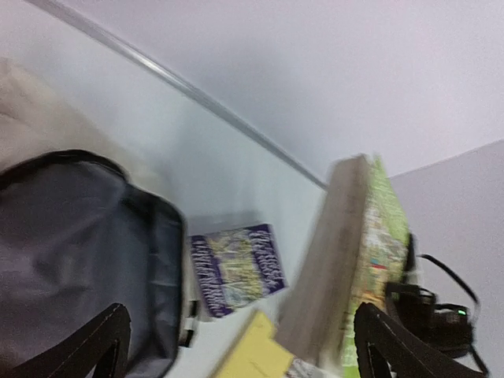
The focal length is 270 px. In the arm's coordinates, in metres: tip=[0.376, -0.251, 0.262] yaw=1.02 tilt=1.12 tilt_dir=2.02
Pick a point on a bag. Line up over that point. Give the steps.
Bag: pixel (71, 237)
Spot straight below the gripper: (88, 293)
Gap right in the image ≈ -0.031 m
Gap up in the image ≈ 0.052 m
Image right, in the arm's axes = (cos(yaw), sin(yaw)) = (cos(1.02), sin(1.02)) = (0.523, 0.852)
Image up, in the arm's axes = (-sin(yaw), cos(yaw)) = (-0.852, 0.523)
Move = gap right × image right + gap up × image up = -0.031 × (0.523, 0.852) + 0.052 × (-0.852, 0.523) = (-0.061, 0.001) m
New position = tip + move = (0.376, -0.251) + (-0.061, 0.001) = (0.315, -0.250) m
Distance to move = √((-0.061)² + 0.001²) = 0.061 m
Lined up already (within 0.02 m)? 0.061 ≥ 0.02, so no
